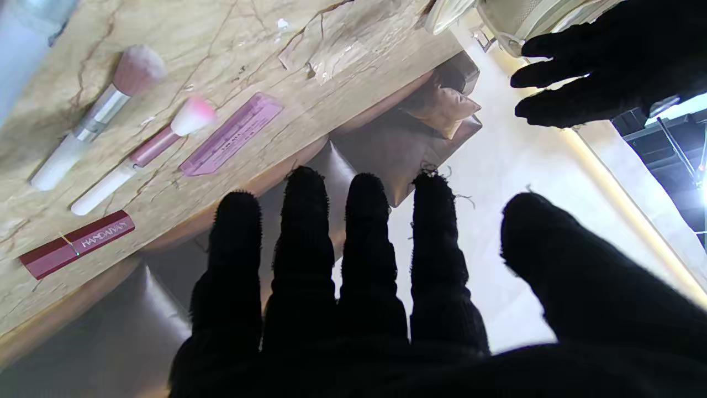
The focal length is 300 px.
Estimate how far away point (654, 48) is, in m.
0.201
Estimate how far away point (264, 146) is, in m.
0.440
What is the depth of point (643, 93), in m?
0.199
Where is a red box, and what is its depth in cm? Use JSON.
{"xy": [78, 244], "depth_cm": 27.6}
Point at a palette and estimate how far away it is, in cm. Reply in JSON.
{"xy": [232, 134], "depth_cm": 29.8}
